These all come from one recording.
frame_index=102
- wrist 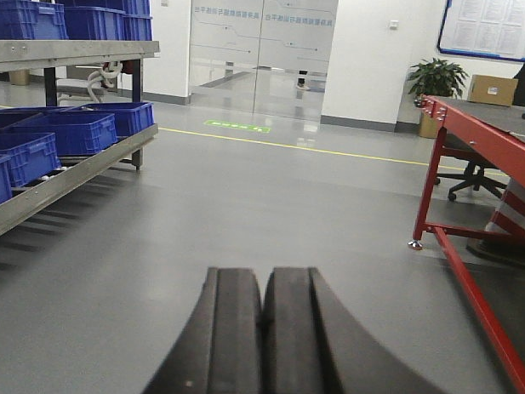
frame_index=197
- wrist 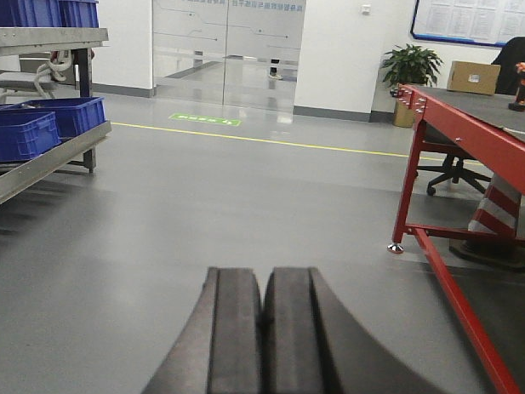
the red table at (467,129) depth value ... 5 feet.
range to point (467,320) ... 5 feet.
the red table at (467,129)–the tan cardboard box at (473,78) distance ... 3 feet.
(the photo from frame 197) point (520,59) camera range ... 10 feet.
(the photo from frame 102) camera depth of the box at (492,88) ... 8 feet.
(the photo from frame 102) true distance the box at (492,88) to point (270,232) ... 5 feet.
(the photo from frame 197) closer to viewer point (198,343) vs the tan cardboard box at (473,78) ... Point (198,343).
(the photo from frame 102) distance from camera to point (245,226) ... 8 feet.
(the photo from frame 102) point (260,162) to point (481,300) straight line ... 7 feet.
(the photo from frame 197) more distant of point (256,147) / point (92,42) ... Point (256,147).
